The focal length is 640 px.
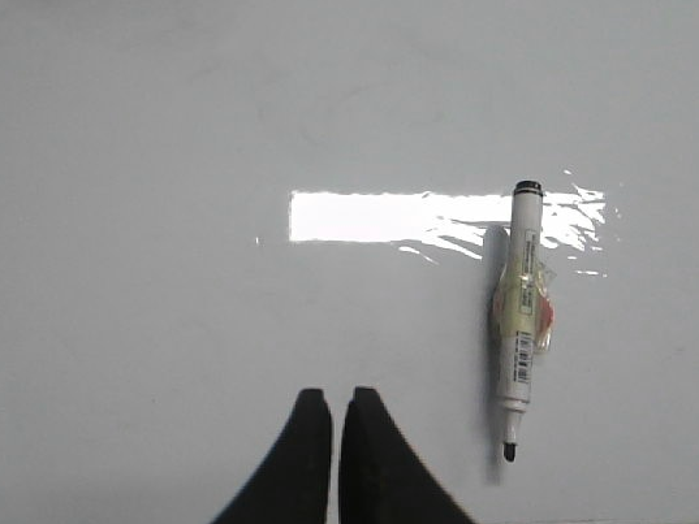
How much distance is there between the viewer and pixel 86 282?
305 mm

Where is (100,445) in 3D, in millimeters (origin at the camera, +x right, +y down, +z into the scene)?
(-107, 79, 278)

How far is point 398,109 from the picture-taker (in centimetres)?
37.3

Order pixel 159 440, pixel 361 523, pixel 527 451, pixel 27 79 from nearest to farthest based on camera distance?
pixel 361 523, pixel 159 440, pixel 527 451, pixel 27 79

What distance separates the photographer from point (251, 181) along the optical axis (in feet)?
1.12

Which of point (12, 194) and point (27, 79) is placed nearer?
point (12, 194)

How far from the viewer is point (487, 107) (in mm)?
384

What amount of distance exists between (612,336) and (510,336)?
0.07 metres

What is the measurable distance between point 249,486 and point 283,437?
1.3 cm

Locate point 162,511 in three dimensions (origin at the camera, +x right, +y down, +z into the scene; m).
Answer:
(-0.079, 0.105, 0.272)

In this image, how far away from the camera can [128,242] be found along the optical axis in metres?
0.32

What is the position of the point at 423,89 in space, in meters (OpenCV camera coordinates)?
(0.044, -0.103, 0.382)

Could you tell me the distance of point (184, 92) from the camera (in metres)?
0.35

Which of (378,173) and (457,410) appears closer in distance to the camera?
(457,410)

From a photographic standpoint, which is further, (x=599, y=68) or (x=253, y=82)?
(x=599, y=68)

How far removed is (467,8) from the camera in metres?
0.41

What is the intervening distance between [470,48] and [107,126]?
22.0 centimetres

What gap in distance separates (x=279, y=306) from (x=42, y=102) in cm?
16.8

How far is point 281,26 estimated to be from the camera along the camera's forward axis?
1.259 ft

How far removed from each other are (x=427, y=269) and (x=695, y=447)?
0.15 m

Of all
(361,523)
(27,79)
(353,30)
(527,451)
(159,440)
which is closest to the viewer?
(361,523)

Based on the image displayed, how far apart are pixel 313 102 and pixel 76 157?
13.1 cm

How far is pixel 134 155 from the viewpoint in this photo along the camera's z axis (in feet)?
1.10
